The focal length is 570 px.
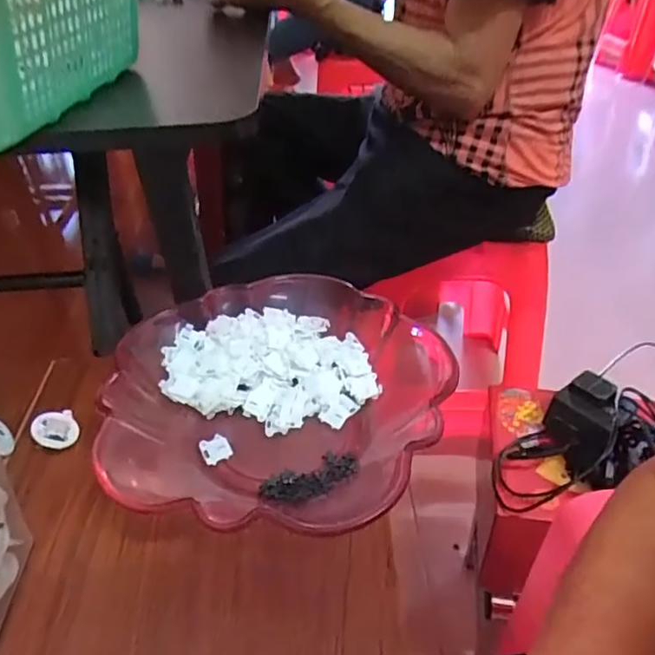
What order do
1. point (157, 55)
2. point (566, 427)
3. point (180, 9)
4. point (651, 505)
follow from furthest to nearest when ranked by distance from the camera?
point (157, 55) > point (180, 9) > point (566, 427) > point (651, 505)

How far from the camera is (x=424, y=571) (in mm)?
915

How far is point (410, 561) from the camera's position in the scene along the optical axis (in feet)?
3.04

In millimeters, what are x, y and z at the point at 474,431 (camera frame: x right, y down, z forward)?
(247, 176, 959)

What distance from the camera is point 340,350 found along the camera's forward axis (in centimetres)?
48.2

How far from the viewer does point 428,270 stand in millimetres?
800

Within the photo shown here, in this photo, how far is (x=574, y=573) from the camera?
28.6 centimetres

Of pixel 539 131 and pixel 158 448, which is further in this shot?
pixel 539 131

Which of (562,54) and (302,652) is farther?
(562,54)

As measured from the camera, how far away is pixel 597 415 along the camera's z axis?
2.028 ft

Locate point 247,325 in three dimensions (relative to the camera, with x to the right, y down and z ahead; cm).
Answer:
(-6.9, -0.1, 49.2)

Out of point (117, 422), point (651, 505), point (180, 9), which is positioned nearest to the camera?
point (651, 505)

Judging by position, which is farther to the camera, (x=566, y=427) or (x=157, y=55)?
(x=157, y=55)

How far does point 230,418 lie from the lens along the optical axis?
45.3cm

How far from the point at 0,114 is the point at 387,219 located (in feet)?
1.58

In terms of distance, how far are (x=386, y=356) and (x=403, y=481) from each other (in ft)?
0.46

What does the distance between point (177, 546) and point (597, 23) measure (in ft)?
2.35

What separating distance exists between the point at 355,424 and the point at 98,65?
0.37 m

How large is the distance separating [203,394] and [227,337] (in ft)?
0.18

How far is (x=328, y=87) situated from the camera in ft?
7.55

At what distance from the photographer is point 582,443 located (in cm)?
61.9

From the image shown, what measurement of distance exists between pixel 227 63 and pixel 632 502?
0.81 meters

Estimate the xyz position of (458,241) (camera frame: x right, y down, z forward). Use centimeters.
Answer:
(17.6, -11.5, 77.0)
